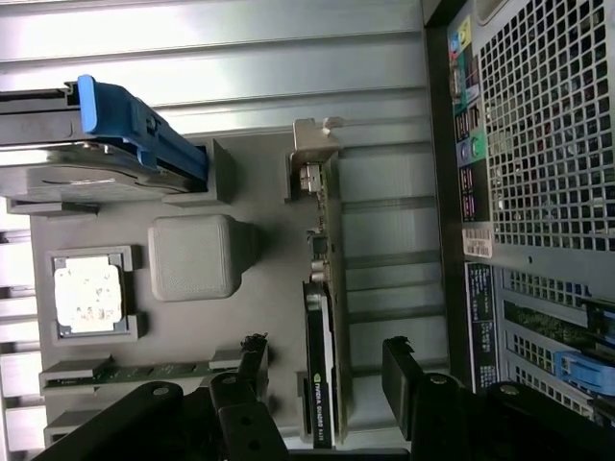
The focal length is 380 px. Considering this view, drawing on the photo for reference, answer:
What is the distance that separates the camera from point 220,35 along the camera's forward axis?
0.877ft

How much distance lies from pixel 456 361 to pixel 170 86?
0.915 feet

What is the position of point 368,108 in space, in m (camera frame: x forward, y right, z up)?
(0.269, 0.044, 0.091)

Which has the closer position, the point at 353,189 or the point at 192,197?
the point at 192,197

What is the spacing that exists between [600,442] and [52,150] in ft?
0.526

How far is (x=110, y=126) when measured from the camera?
0.359 ft

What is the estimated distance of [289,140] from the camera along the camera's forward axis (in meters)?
0.266

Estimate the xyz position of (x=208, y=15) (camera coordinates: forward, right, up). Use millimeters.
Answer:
(267, -70, 156)

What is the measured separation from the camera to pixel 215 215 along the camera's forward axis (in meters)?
0.127

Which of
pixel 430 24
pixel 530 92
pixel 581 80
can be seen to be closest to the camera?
pixel 581 80

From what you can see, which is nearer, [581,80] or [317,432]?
[581,80]

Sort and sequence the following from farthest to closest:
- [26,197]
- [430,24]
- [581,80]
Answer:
1. [430,24]
2. [26,197]
3. [581,80]

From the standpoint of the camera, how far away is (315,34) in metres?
0.267

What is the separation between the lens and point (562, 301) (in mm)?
168

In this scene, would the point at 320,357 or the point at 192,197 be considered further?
the point at 192,197

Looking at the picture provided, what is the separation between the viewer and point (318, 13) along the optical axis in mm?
266

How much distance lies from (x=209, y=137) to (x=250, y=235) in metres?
0.068

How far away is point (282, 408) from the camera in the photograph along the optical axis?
26.8 centimetres

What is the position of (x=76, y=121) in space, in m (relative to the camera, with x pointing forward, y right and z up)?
(0.114, -0.070, 0.035)

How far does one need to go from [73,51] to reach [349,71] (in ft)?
0.650

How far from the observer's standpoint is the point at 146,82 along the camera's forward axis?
0.268m

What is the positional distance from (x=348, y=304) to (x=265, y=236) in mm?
77

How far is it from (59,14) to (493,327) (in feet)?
1.236
